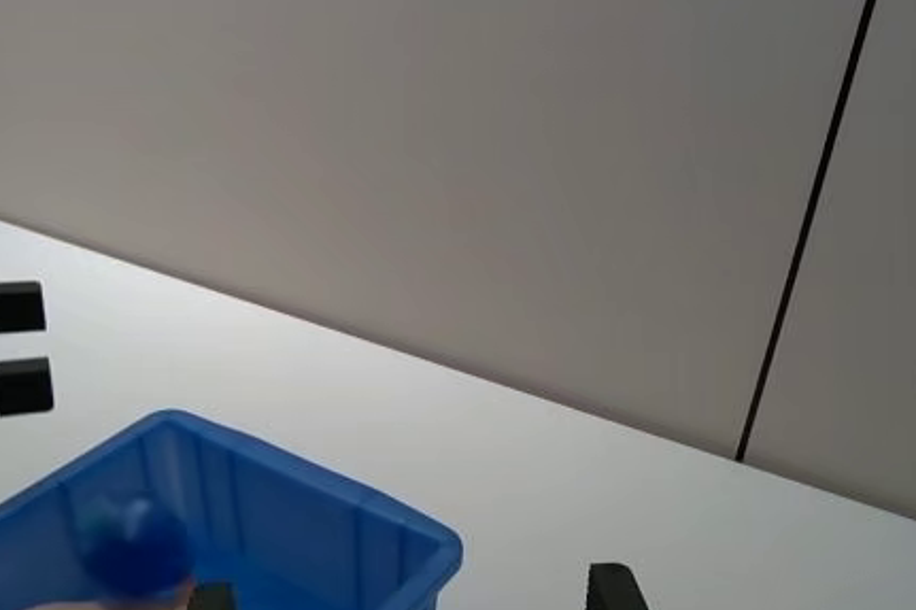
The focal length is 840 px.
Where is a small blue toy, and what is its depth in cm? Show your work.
Location: (132, 545)
Edge pixels: (81, 553), (185, 540)
Size in pixels = √((185 - 81)² + (553 - 540)²) = 105 px
True size ≈ 4.4 cm
Depth = focal length × true size / size in pixels = 840 × 4.4 / 105 = 35.2 cm
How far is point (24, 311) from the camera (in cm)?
31.6
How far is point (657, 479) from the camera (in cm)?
49.7
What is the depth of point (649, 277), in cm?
50.2
